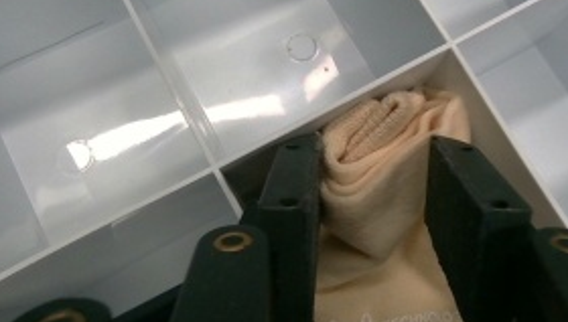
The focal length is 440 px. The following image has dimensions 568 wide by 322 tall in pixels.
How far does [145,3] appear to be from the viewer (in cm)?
15.8

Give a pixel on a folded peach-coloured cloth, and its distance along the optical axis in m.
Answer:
[380, 169], 0.090 m

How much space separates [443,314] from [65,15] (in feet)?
0.483

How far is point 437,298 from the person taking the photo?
0.116 metres

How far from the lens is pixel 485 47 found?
119mm

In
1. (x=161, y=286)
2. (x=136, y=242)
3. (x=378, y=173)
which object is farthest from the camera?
(x=161, y=286)

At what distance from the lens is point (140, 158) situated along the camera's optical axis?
15.3 centimetres

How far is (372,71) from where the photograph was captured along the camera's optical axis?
0.155 meters

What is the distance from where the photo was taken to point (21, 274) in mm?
97

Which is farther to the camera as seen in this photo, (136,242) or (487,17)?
(487,17)

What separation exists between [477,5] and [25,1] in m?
0.152

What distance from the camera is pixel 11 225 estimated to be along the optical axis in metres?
0.136

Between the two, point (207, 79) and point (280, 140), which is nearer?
point (280, 140)

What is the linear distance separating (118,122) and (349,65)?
8.2cm

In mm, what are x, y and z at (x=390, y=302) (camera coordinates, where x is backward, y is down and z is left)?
(-117, 38, -29)

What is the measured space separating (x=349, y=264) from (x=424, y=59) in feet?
0.169

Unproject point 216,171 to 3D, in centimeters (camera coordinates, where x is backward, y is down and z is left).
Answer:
(-9.5, 0.2, 1.4)

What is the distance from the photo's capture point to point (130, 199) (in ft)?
0.493
